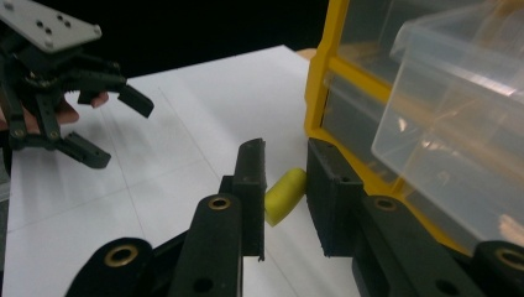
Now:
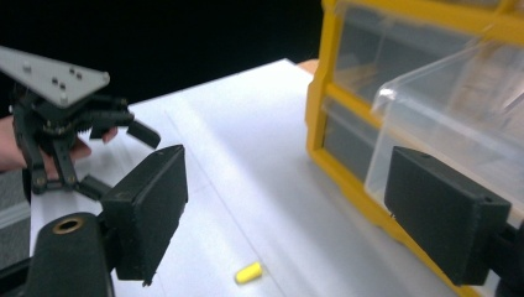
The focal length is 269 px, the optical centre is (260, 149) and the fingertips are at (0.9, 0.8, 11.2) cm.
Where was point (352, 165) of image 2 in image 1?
[351, 145]
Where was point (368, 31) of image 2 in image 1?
[376, 1]
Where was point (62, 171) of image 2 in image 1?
[44, 126]
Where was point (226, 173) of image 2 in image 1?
[221, 149]
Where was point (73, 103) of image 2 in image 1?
[60, 50]
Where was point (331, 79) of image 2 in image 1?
[335, 53]
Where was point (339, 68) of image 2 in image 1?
[343, 42]
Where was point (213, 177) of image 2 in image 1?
[207, 152]
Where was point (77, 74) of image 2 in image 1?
[65, 22]
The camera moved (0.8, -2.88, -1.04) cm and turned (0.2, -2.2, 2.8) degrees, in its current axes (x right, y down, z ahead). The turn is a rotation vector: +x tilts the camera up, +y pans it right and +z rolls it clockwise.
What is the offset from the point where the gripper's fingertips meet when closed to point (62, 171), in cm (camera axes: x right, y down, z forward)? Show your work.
In image 1: (44, 126)
Lens distortion: small
With the camera's turn undone = (44, 126) rotated by (-0.2, 2.2, -2.8) degrees = (60, 138)
Disparity in y = 138 − 171 = -33 px
Pixels from centre = 138 − 149 = -11 px
Depth = (focal length × move down − pixels from centre × move ahead) ÷ disparity = (269 × (-2.88) − (-11) × (-1.04)) ÷ (-33) = (-774.72 − 11.44) ÷ (-33) = -786.16 ÷ (-33) = 23.8 cm
Right of the camera ≈ -17.8 cm
Down from the camera ≈ 2.0 cm
From the fingertips = (right, down, depth) − fingertips = (-17.8, 2.0, 23.8) − (0.9, 0.8, 11.2) = (-18.7, 1.2, 12.6) cm
Between the fingers? no
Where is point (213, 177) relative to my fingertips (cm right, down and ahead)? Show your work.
In image 1: (207, 152)
Lens distortion: small
With the camera's turn undone = (207, 152) rotated by (-0.2, 2.2, -2.8) degrees = (218, 155)
Disparity in y = 155 − 177 = -22 px
Pixels from centre = 155 − 149 = 6 px
Depth = (focal length × move down − pixels from centre × move ahead) ÷ disparity = (269 × (-2.88) − 6 × (-1.04)) ÷ (-22) = (-774.72 − (-6.24)) ÷ (-22) = -768.48 ÷ (-22) = 34.9 cm
Right of the camera = (x − centre x) × depth ÷ focal length = (213 − 260) × 34.9 ÷ 269 = -6.1 cm
Down from the camera = (y − centre y) × depth ÷ focal length = (177 − 149) × 34.9 ÷ 269 = 3.6 cm
From the fingertips = (right, down, depth) − fingertips = (-6.1, 3.6, 34.9) − (0.9, 0.8, 11.2) = (-7.0, 2.8, 23.7) cm
Between the fingers? no
